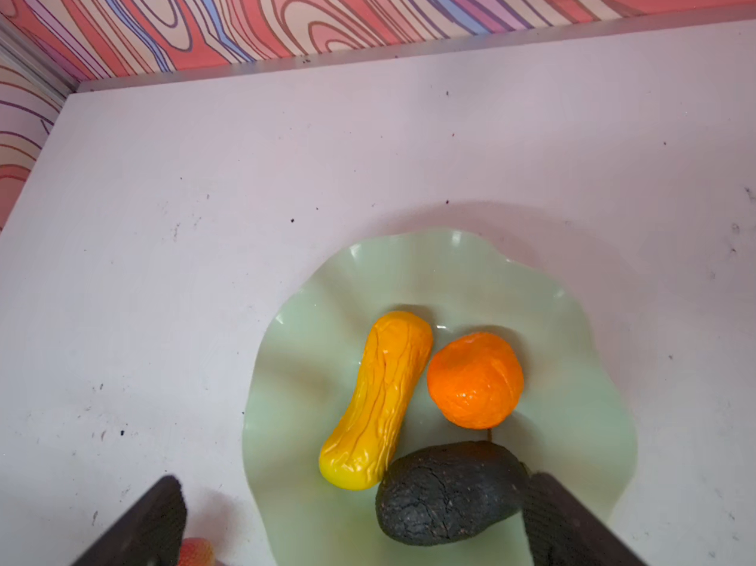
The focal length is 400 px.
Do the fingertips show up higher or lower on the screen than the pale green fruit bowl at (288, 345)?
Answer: lower
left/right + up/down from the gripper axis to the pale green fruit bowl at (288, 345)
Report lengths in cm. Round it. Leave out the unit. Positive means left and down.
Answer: [+4, +10]
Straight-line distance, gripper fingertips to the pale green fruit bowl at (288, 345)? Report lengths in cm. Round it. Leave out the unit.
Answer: 21
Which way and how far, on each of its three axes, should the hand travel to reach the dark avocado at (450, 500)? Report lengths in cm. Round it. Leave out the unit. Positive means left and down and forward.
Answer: [-6, +13, +9]
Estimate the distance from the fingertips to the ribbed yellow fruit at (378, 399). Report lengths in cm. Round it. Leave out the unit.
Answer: 18
